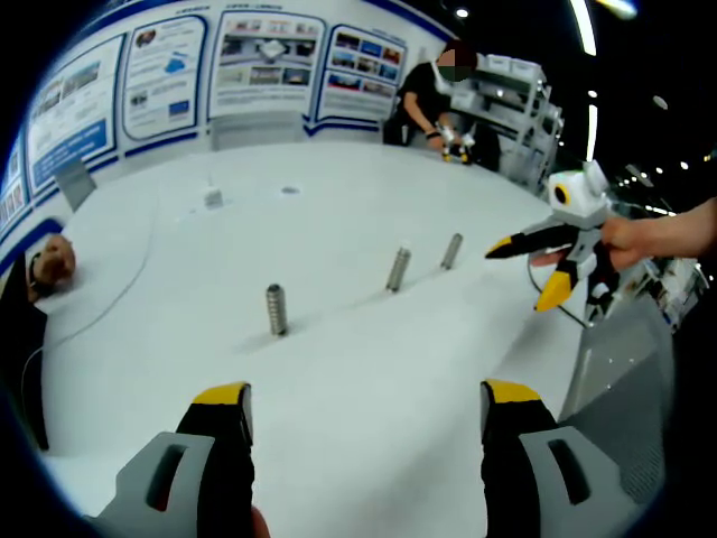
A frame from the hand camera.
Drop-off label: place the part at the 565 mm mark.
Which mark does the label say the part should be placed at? The part should be placed at the 565 mm mark.
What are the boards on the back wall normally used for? Displaying information and pictures
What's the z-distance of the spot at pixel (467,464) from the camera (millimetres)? 135 mm
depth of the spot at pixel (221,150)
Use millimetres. 743 mm
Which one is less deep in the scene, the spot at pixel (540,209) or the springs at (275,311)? The springs at (275,311)
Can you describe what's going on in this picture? A gripper's two jaws reach over a large white table with three small metal, spring-like cylinders on it. Someone on the right holds another gripper with yellow-tipped fingers, and a person in dark clothes is at the far side of the table. Display boards cover the wall behind.
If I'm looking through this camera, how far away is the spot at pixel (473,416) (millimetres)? 172 mm
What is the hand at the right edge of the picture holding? A gripper with yellow-tipped fingers
